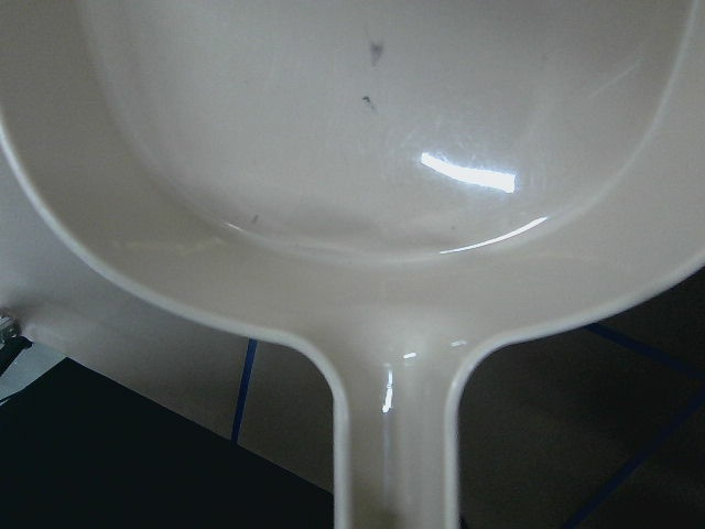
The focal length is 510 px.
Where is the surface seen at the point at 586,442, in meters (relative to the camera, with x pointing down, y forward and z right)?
(0.163, 0.477, 0.218)

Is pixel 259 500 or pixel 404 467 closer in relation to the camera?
pixel 404 467

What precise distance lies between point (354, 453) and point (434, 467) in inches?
1.10

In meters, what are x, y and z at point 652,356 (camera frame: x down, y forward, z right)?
(0.072, 0.413, 0.242)

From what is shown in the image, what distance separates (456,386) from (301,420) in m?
0.470

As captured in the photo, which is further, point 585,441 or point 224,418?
point 224,418

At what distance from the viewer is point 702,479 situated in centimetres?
45.1

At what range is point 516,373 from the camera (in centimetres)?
47.3

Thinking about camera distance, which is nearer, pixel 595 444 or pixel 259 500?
pixel 595 444

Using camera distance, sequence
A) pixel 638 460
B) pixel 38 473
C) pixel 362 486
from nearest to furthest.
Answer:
pixel 362 486, pixel 638 460, pixel 38 473

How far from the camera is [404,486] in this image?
17.5 centimetres

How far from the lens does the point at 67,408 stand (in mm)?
700

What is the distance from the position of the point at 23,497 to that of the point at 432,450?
2.095 ft

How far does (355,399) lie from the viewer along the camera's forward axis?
0.192 metres

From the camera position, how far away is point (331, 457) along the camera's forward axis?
0.635 metres

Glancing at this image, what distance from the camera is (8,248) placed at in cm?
65.6

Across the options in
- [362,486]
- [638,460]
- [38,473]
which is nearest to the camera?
[362,486]

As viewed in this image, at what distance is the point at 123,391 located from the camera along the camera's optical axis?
0.720m

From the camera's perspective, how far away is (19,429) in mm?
670

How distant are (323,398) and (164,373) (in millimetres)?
228

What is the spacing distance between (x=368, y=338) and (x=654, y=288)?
10.8 cm

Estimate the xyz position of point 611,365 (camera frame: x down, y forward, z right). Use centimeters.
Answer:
(8.2, 43.1, 21.8)

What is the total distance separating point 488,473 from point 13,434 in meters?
0.597
